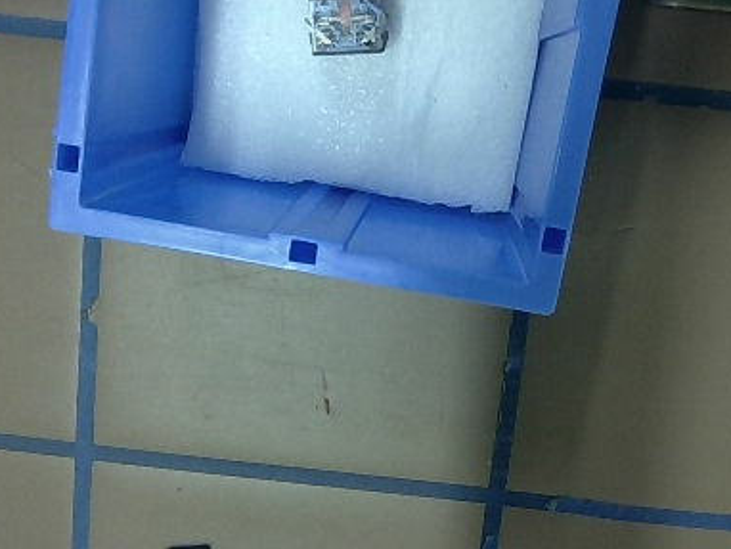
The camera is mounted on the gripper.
Depth comparison of pixel <117, 6> and pixel <238, 481>: the farther is pixel <238, 481>.
As for pixel <477, 261> and pixel <377, 163>, the farther away is pixel <377, 163>.
Between pixel <117, 6> and pixel <377, 163>, the distance is 15 cm.
From where the picture was taken, pixel <198, 381> is about 52 cm away.
In this image, the depth of pixel <251, 324> is roughly 51 cm.
Taking depth into account, pixel <198, 381> and pixel <238, 481> are 6 cm apart.
The scene depth at pixel <555, 274> is 34 cm.
